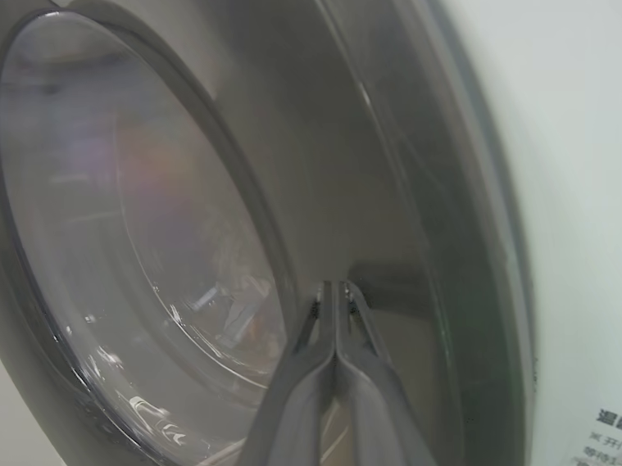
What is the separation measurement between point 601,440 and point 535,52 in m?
0.10

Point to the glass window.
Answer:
(126, 221)

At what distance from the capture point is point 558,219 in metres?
0.09

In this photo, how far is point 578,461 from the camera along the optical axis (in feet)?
0.36

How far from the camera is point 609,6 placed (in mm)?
76

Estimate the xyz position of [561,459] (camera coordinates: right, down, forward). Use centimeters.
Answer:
(7.3, 6.6, 11.3)

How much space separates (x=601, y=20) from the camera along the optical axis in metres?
0.08

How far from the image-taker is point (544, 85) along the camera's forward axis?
0.286 feet

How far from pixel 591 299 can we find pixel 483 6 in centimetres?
7.5

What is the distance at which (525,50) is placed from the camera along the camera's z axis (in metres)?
0.09

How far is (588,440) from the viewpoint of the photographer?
10.7cm

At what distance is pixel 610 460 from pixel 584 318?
0.144 feet

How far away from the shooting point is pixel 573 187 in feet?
0.30

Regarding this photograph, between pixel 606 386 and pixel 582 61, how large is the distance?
8.1 centimetres
